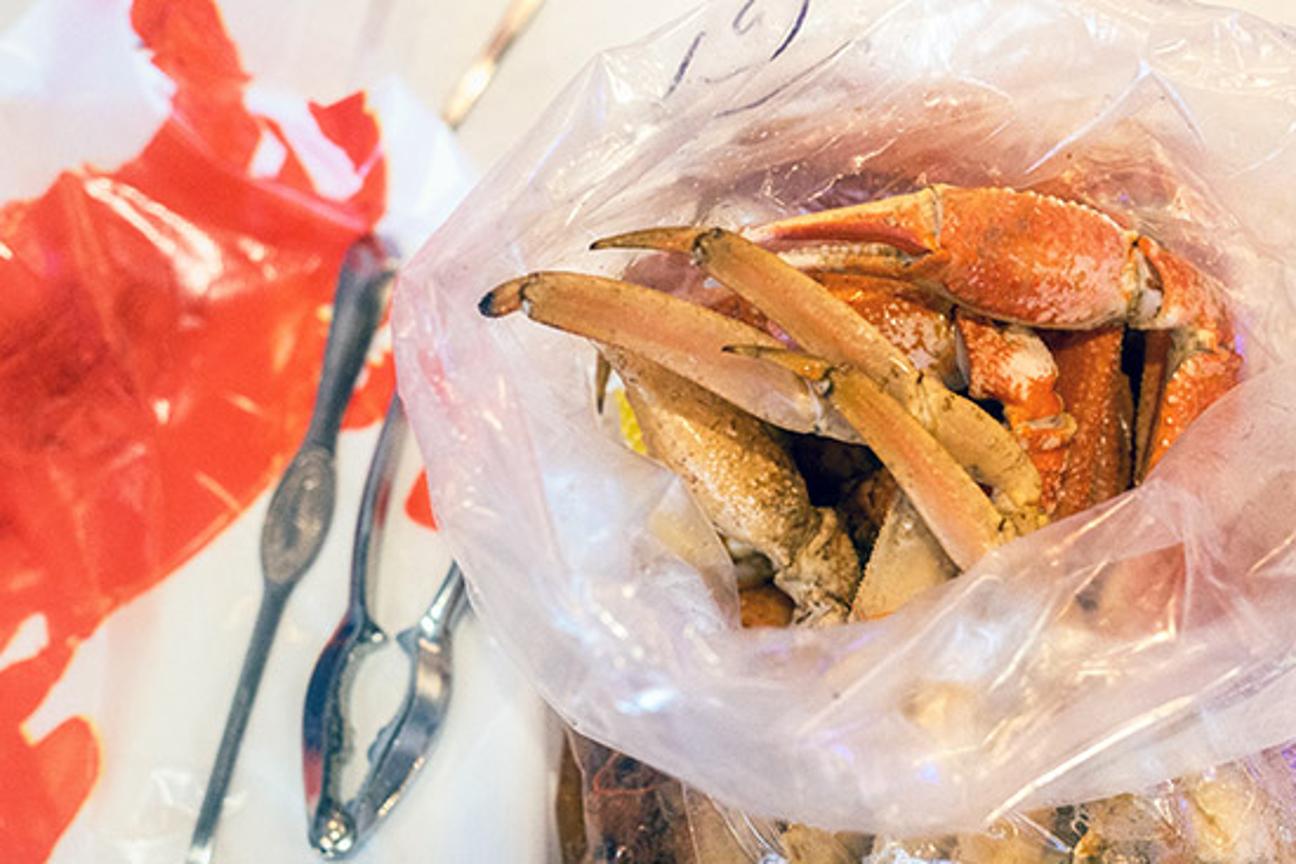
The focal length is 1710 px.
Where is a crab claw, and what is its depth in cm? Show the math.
Location: (1035, 276)
Opposite edges: (752, 229), (1238, 356)
Apparent span = sqrt((1238 - 752)^2 + (356 - 229)^2) = 502 px
Actual span: about 12.4 cm
Depth = focal length * actual span / apparent span = 1710 * 12.4 / 502 = 42.2 cm
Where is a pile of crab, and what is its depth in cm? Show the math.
Location: (898, 377)
Opposite edges: (488, 314), (1238, 363)
Apparent span = sqrt((1238 - 488)^2 + (363 - 314)^2) = 752 px
Actual span: about 18.7 cm
Depth = focal length * actual span / apparent span = 1710 * 18.7 / 752 = 42.5 cm
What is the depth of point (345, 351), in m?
0.562
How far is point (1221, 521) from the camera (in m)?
0.404
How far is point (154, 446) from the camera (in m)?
0.559
